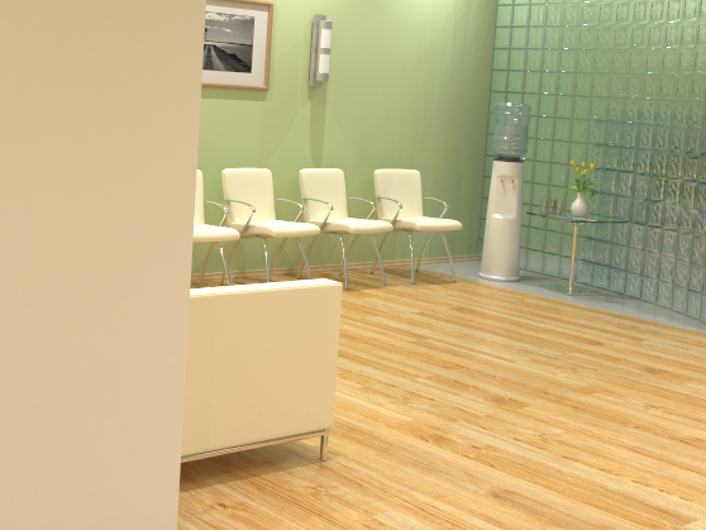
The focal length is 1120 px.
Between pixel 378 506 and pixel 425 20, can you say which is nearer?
pixel 378 506

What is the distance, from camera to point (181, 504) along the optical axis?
4.07 m

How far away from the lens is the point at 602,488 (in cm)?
462

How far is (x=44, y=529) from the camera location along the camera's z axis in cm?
331

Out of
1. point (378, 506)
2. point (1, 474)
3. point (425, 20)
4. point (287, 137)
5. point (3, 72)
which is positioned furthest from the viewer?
point (425, 20)

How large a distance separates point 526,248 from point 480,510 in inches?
245

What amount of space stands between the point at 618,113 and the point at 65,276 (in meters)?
6.98

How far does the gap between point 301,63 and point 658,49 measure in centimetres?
281

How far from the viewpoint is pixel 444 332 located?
7.39 meters

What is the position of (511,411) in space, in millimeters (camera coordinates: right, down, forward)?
(773, 714, 5637)

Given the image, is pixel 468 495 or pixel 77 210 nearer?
pixel 77 210

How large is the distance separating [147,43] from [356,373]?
10.4ft

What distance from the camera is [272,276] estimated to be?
903 cm

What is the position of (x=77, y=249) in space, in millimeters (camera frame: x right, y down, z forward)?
(-802, -43, 3230)

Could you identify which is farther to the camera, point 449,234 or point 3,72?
point 449,234

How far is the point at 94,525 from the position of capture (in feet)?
11.2

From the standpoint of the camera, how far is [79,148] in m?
3.18

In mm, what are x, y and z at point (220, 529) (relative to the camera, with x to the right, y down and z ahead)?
(-453, 899, 3875)

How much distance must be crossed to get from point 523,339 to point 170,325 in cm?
420

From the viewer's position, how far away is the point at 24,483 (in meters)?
3.24

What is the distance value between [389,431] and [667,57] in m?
4.97

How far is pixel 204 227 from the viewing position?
795 centimetres

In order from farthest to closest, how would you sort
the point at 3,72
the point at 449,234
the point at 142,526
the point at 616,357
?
the point at 449,234 > the point at 616,357 > the point at 142,526 > the point at 3,72
